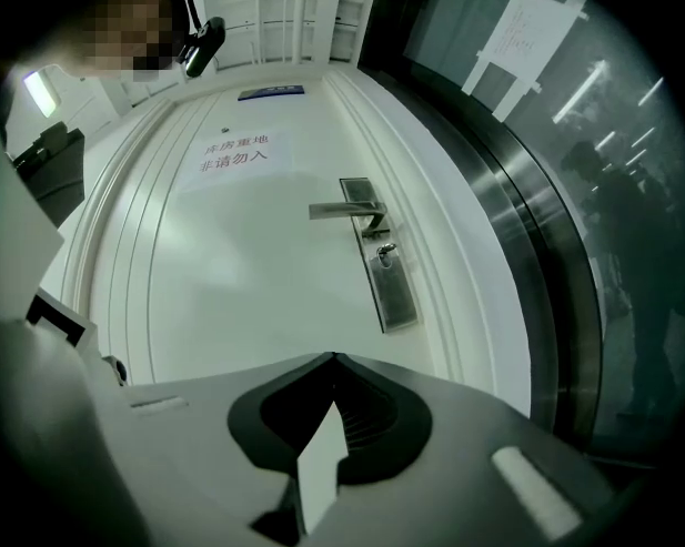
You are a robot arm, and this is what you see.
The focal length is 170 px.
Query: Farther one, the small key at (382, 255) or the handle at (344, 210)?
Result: small key
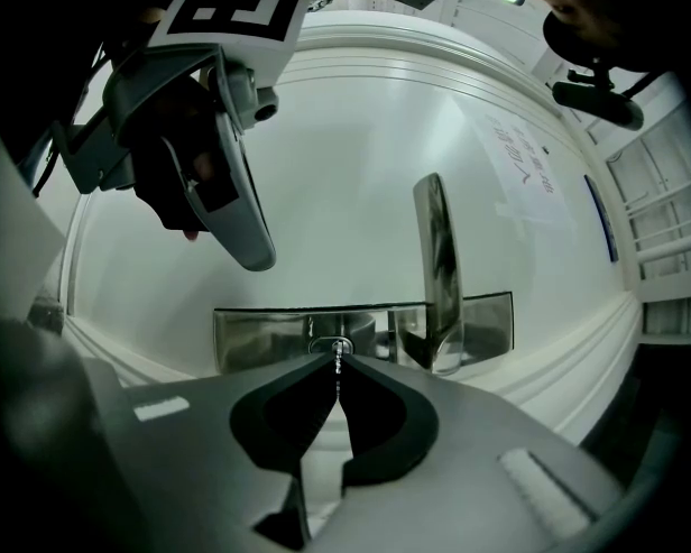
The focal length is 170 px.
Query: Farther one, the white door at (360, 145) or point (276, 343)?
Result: white door at (360, 145)
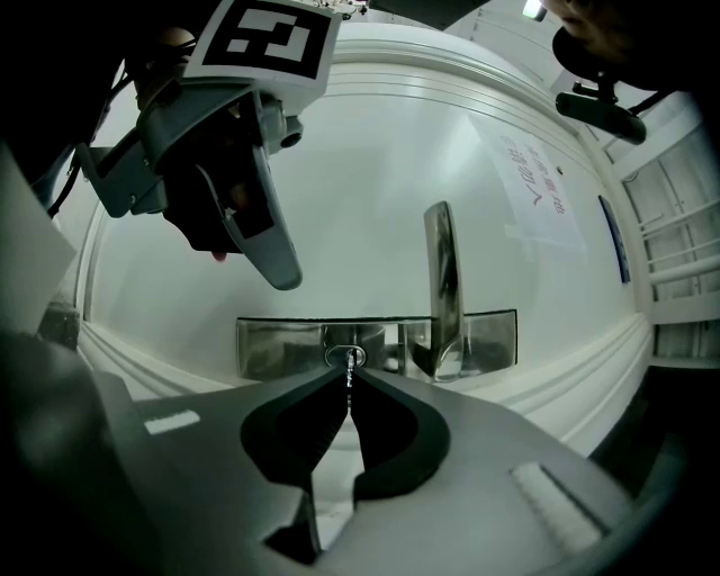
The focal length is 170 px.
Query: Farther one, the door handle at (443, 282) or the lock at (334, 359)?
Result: lock
